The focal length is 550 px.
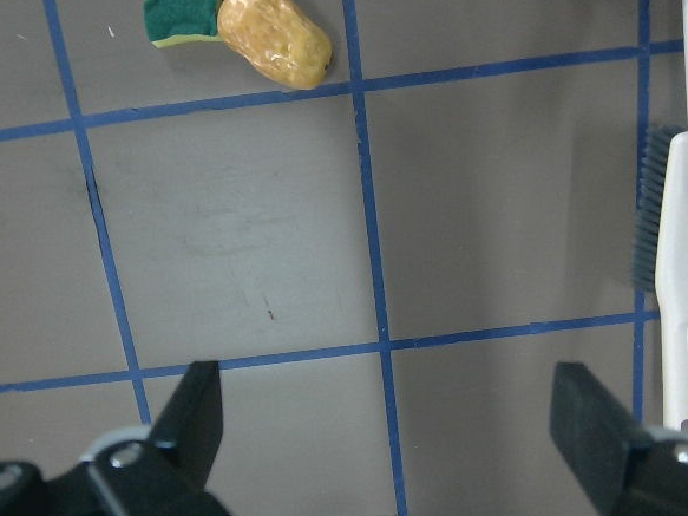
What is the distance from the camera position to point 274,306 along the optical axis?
0.51 m

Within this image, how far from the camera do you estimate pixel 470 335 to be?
52.0 centimetres

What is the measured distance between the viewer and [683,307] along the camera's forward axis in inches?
17.86

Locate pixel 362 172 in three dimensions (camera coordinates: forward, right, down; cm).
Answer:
(47.9, 1.6, -7.4)

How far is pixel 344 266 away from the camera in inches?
19.75

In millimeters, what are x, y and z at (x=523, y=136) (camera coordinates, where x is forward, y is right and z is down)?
(471, 154, -104)

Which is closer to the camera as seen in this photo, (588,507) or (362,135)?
(362,135)

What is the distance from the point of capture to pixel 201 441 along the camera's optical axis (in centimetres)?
12.1

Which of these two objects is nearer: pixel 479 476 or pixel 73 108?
pixel 73 108

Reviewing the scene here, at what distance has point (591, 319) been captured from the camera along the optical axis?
20.30 inches

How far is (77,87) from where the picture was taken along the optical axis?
0.46 m

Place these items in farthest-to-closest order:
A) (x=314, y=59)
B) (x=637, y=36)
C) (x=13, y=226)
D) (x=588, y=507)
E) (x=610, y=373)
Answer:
1. (x=588, y=507)
2. (x=610, y=373)
3. (x=13, y=226)
4. (x=637, y=36)
5. (x=314, y=59)

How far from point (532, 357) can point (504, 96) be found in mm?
243

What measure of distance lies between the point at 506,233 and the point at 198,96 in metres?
0.29

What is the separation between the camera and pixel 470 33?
44.9 centimetres

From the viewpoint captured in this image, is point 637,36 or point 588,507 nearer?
point 637,36

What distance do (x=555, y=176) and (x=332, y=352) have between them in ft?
0.84

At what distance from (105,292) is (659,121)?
1.679 ft

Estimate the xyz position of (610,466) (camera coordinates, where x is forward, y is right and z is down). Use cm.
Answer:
(11.0, 5.3, 4.1)

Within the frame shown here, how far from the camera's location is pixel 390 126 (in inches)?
18.46

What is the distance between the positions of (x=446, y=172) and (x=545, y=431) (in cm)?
27.7

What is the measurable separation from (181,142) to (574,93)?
0.34m

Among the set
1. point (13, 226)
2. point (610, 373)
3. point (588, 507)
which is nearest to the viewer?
point (13, 226)
